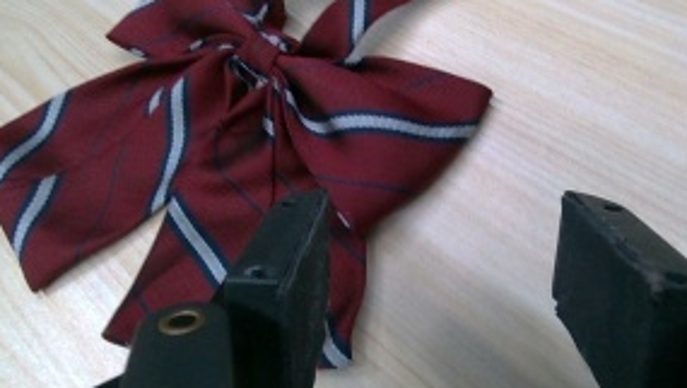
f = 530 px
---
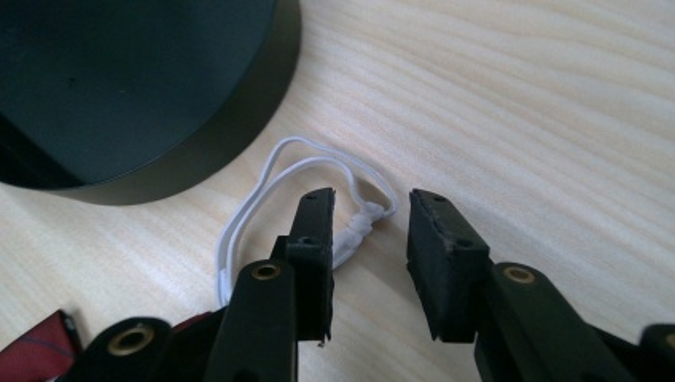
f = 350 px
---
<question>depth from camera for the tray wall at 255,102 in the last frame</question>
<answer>131mm</answer>
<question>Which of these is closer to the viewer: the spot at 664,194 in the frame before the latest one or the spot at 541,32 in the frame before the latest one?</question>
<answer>The spot at 664,194 in the frame before the latest one</answer>
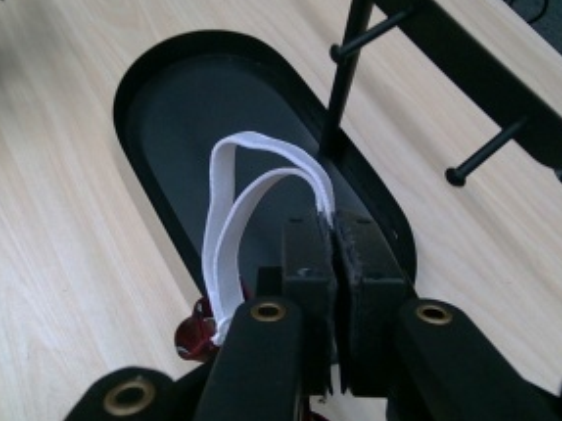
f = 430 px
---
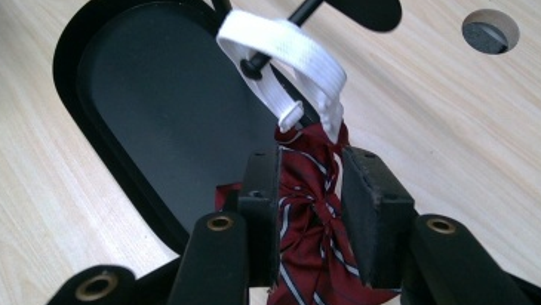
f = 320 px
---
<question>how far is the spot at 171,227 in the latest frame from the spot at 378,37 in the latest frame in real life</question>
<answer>252mm</answer>
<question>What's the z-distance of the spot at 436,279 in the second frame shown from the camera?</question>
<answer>77mm</answer>
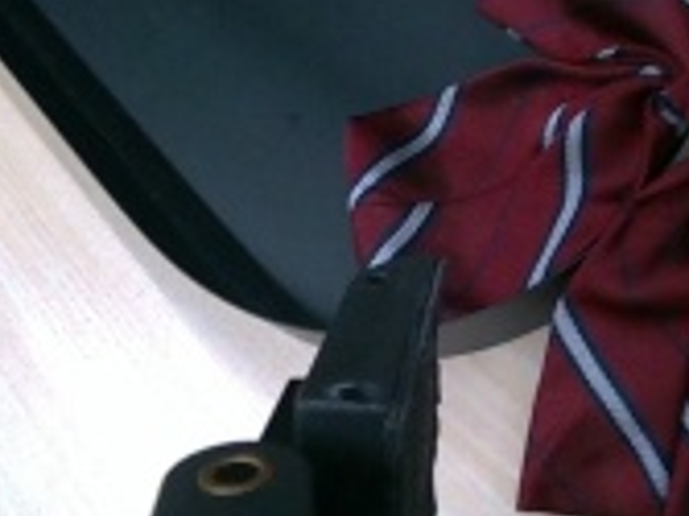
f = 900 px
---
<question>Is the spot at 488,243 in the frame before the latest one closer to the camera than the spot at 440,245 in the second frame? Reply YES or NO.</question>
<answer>NO</answer>
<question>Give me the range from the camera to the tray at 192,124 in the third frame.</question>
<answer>367mm</answer>
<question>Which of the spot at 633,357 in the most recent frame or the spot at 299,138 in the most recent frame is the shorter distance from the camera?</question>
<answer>The spot at 633,357 in the most recent frame</answer>
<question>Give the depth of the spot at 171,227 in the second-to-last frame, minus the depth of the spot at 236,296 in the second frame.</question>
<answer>206mm</answer>
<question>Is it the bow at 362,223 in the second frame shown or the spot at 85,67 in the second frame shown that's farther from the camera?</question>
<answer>The spot at 85,67 in the second frame shown</answer>
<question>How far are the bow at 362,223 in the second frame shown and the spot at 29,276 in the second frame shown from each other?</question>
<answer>140mm</answer>
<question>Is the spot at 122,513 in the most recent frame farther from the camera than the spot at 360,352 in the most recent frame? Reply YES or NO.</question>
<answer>YES</answer>
